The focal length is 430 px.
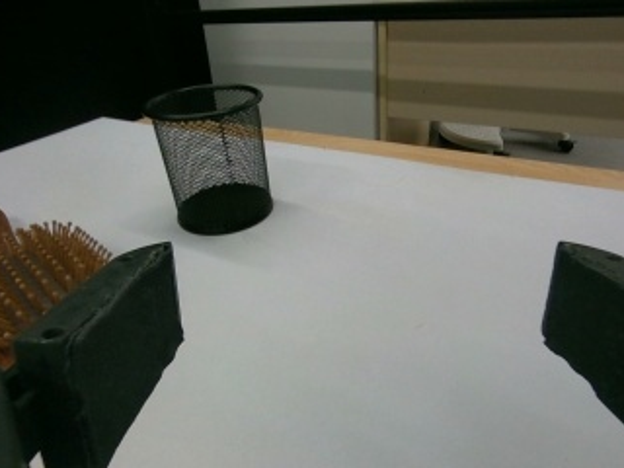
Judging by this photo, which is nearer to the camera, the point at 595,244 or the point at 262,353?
the point at 262,353

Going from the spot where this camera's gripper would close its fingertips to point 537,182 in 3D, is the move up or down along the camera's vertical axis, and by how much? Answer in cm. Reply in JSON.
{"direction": "up", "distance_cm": 5.2}

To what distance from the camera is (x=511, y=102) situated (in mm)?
1308

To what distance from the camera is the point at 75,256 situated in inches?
11.32

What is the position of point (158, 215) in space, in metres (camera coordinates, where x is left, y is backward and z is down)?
(0.135, -0.379, -0.016)

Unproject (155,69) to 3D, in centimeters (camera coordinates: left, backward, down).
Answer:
(55.3, -150.7, -58.3)

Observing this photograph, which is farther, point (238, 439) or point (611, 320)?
point (238, 439)

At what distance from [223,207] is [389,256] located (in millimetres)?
132

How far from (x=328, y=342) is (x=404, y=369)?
0.044m

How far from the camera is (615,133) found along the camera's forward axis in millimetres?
1207

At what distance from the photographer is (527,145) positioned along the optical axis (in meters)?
1.929

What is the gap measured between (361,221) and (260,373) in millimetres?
162

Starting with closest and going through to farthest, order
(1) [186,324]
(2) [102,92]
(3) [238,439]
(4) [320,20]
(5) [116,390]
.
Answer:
1. (5) [116,390]
2. (3) [238,439]
3. (1) [186,324]
4. (4) [320,20]
5. (2) [102,92]

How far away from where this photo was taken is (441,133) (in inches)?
78.14

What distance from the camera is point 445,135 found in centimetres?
195.8

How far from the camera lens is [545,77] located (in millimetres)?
1223

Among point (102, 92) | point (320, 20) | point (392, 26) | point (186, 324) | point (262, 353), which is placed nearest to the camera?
point (262, 353)

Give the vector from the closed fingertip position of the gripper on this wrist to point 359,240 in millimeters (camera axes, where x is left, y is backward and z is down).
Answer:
(-24, -203, -1)

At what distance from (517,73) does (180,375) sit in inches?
53.65

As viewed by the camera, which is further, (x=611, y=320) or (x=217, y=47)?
(x=217, y=47)

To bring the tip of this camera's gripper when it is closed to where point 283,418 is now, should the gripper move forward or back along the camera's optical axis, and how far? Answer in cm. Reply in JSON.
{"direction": "forward", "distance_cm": 8.2}

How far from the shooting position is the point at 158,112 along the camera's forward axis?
0.327m

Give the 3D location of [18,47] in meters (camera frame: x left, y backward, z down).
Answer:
(0.885, -1.295, -0.563)

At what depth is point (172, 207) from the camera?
0.389 meters

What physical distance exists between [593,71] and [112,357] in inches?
56.68

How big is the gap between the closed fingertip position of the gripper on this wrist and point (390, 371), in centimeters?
12.0

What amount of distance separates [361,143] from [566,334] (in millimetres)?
475
